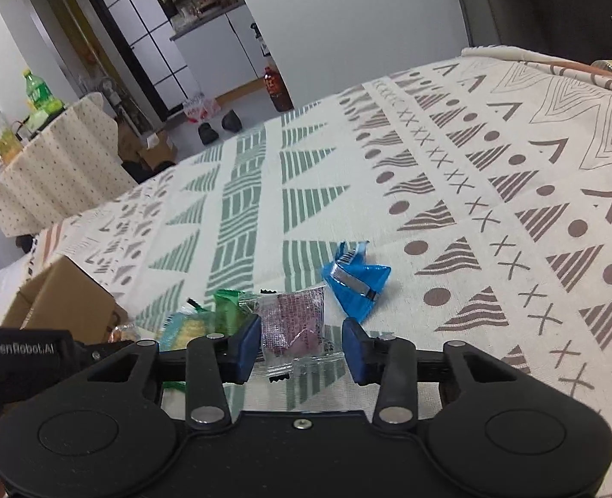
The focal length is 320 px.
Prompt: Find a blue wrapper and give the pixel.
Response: (356, 282)

